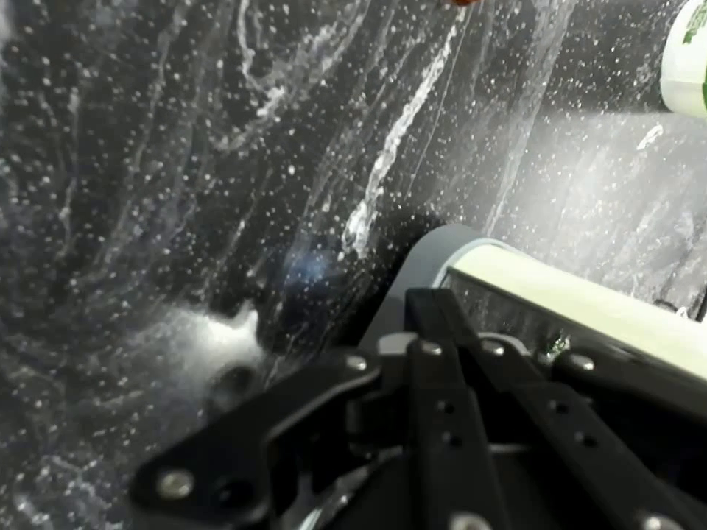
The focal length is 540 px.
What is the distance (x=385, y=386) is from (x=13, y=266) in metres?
0.10

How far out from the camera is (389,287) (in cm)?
21.9

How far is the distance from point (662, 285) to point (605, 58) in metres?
0.18

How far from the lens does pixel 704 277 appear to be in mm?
409

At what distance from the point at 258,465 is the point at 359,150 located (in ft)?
0.41

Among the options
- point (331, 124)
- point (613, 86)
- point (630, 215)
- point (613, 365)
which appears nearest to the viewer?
point (613, 365)

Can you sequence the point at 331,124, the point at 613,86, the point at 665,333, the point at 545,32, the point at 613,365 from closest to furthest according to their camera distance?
the point at 613,365
the point at 665,333
the point at 331,124
the point at 545,32
the point at 613,86

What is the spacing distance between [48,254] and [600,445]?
13.5 cm

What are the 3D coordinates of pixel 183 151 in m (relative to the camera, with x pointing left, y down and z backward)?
(0.049, -0.033, -0.154)

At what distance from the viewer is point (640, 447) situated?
0.11 meters

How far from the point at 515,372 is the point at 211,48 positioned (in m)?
0.12

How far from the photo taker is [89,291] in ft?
0.49

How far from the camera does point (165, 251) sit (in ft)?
0.52

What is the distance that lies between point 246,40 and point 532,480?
0.13 meters

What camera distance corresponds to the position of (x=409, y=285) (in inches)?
7.87

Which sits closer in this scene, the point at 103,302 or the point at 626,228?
the point at 103,302

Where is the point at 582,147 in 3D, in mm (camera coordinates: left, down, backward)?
(-111, -57, -268)

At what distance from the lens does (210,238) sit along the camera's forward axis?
16.7 centimetres

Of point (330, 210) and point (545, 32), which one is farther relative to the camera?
point (545, 32)

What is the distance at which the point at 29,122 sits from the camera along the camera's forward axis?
0.425ft

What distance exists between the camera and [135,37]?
0.453 feet

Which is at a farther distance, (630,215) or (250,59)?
(630,215)

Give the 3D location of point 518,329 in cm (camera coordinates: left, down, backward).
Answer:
(-5.0, 2.0, -16.6)
